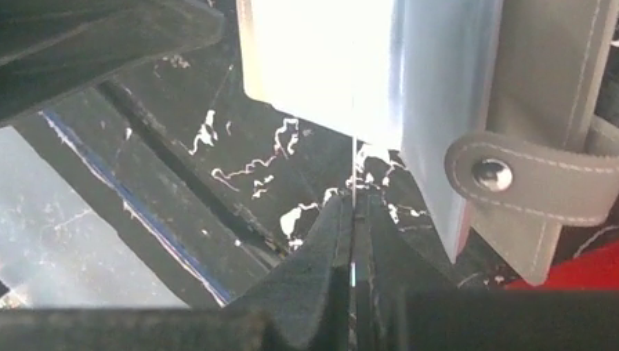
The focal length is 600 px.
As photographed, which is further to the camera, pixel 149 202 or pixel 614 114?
pixel 149 202

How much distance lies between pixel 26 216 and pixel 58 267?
0.06 metres

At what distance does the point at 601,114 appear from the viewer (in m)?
0.18

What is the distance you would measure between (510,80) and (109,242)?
0.40 meters

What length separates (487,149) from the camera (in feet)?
0.44

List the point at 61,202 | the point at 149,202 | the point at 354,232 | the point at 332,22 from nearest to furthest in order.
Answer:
the point at 354,232 < the point at 332,22 < the point at 149,202 < the point at 61,202

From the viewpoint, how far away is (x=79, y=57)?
0.18 meters

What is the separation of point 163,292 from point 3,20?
0.35 meters

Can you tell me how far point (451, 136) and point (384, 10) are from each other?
0.05 metres

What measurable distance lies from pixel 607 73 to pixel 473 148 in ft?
0.22

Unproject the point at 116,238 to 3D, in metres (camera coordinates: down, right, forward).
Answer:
(0.047, -0.145, 0.475)

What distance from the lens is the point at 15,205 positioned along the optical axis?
22.93 inches

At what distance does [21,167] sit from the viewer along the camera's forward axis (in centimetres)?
51.7

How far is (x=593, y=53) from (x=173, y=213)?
31.6 centimetres

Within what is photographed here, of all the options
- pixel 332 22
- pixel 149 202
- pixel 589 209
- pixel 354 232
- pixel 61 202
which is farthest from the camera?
pixel 61 202

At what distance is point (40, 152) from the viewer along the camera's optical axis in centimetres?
47.1

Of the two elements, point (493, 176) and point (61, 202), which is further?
point (61, 202)

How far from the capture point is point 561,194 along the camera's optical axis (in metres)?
0.14

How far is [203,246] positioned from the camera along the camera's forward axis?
1.313 feet

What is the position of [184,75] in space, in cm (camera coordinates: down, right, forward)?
(-5.1, -6.2, 30.5)

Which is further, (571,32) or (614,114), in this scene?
(614,114)

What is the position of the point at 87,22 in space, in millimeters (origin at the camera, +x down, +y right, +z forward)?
(-41, -58, 161)

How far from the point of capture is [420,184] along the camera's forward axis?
0.21 metres
